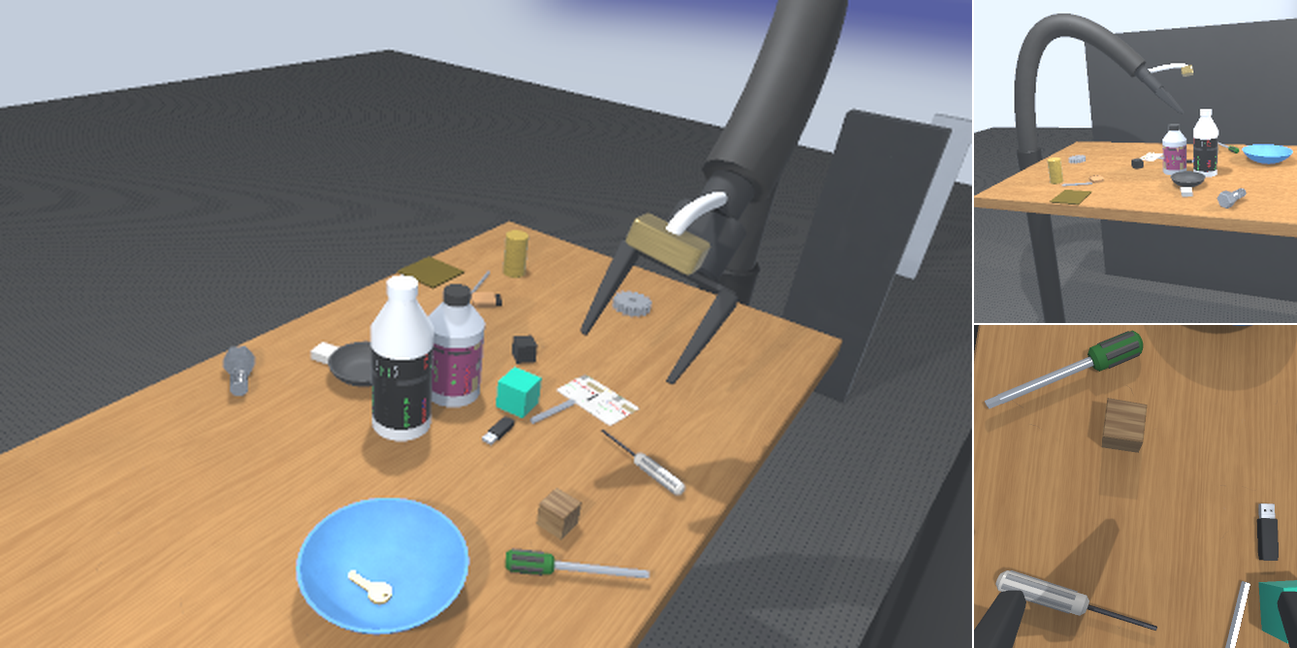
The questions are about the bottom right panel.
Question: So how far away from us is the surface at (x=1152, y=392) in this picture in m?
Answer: ~0.274 m

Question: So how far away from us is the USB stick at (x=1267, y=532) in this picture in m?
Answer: ~0.256 m

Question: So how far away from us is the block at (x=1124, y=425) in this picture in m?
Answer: ~0.236 m

